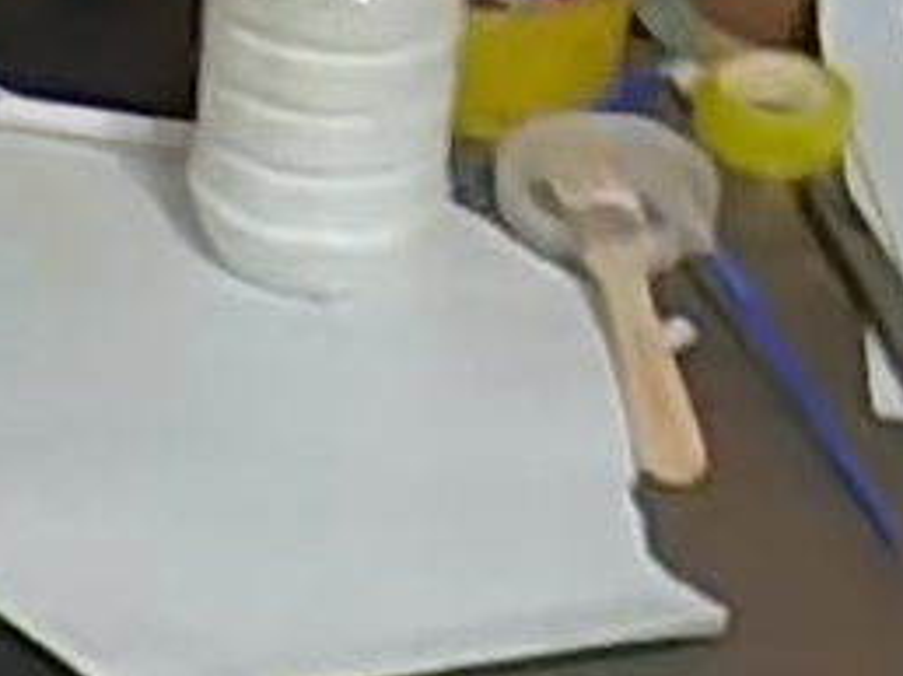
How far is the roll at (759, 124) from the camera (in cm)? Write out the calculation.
Edges: (690, 116), (850, 115)
Real span: about 5.5 cm
Apparent span = sqrt((850 - 690)^2 + (116 - 115)^2) = 160 px
Focal length: about 2640 px
Distance = focal length * real span / apparent span = 2640 * 5.5 / 160 = 90.8 cm
